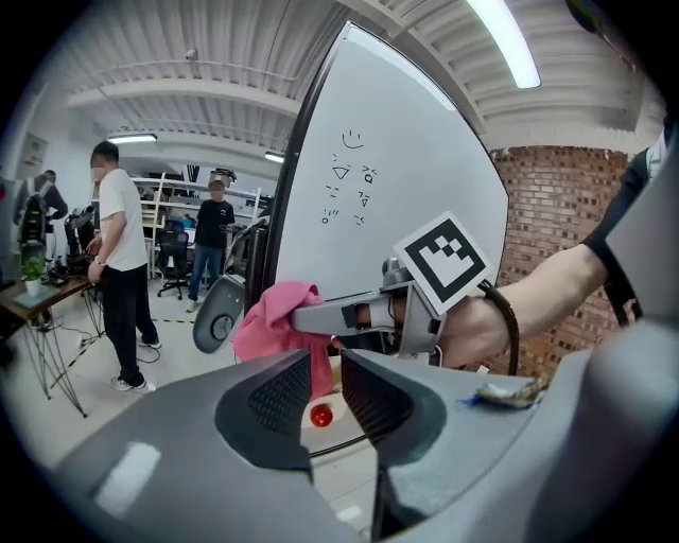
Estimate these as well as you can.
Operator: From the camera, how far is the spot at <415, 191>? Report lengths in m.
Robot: 0.318 meters from the camera.
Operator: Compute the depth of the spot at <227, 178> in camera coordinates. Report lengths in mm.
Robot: Depth: 2189 millimeters.
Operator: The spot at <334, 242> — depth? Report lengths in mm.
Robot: Around 253 millimeters.
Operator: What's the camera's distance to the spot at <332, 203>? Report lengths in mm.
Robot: The depth is 236 millimeters.
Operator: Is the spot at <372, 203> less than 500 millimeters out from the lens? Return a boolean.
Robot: True
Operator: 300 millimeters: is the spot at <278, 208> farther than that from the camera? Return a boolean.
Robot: False
